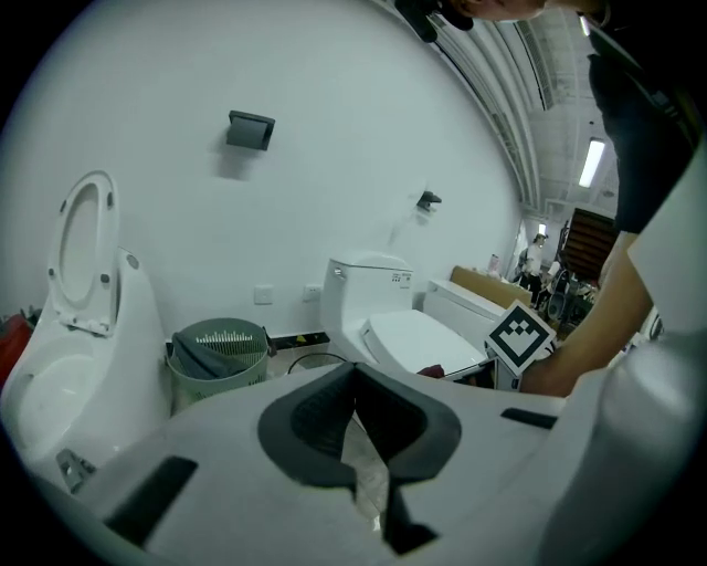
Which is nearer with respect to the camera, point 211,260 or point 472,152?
point 211,260

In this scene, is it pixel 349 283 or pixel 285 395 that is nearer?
pixel 285 395

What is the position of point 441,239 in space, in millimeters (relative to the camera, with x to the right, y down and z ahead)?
(783, -396, 1368)

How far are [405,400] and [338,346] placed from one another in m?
0.583

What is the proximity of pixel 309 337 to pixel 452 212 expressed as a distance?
156.5 centimetres

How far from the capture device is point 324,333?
3.397ft

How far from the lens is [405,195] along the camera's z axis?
993 mm

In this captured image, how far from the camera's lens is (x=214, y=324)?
22.32 inches

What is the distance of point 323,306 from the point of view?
716mm

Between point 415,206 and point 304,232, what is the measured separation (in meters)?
0.803

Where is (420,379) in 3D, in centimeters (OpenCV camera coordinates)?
(3.7, 5.4, 8.2)

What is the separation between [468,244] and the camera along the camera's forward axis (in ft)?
5.533

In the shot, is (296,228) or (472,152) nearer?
(296,228)

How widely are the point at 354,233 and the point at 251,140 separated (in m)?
0.653

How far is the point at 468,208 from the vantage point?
145.4cm

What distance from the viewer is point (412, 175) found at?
0.962 m

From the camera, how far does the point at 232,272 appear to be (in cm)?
66.0
